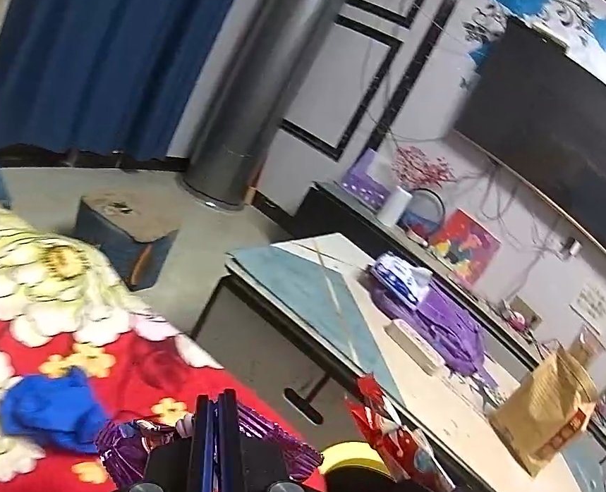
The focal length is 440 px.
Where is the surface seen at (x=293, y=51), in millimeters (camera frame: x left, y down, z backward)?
(6, -1056, -2195)

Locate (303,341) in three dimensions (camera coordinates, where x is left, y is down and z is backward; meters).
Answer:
(-0.002, 0.188, -0.852)

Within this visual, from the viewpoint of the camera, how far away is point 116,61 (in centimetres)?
174.3

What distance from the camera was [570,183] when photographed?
1882mm

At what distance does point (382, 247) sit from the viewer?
1984mm

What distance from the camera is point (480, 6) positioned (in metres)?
2.043

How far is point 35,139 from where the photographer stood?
164.0 centimetres

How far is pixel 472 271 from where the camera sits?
2130 millimetres

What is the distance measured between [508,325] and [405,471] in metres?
1.977

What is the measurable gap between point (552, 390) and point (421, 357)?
0.331 m

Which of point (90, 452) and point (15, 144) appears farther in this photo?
point (15, 144)

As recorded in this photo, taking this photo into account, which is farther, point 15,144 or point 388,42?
point 388,42

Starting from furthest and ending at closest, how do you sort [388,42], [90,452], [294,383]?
[388,42] → [294,383] → [90,452]

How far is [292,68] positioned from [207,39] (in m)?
0.475

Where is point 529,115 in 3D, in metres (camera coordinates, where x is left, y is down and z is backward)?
(-1.179, -0.685, -1.942)

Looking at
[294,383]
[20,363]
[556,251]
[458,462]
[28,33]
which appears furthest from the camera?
[556,251]

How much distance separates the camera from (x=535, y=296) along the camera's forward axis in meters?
2.047

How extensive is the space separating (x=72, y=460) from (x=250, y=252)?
31.37 inches

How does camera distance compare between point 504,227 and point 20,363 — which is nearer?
point 20,363

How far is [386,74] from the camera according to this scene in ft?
7.623

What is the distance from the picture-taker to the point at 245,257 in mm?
957

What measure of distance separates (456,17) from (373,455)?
7.870 ft

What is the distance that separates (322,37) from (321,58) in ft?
0.606
